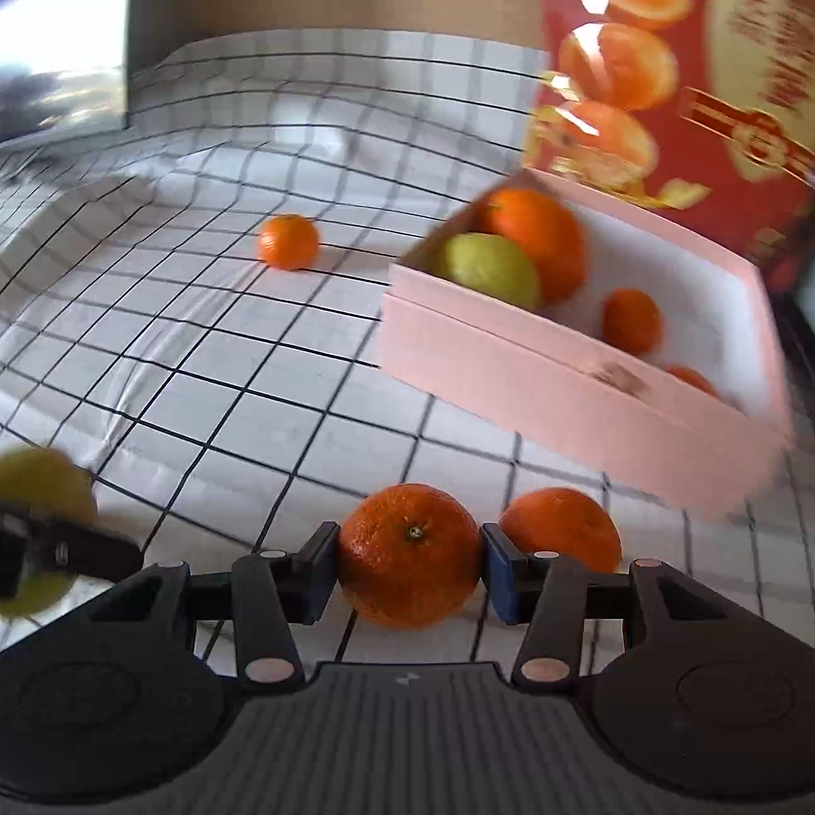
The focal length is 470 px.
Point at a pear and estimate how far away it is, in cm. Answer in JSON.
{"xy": [491, 270], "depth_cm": 20.9}
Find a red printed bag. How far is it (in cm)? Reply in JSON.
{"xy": [698, 113], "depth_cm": 22.3}
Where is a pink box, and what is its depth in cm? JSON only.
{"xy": [560, 392], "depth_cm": 20.1}
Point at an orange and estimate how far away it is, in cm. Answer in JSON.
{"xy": [410, 555], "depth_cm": 11.4}
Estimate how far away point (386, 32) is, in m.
0.328
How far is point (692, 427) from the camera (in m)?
0.175
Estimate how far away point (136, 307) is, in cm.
27.6
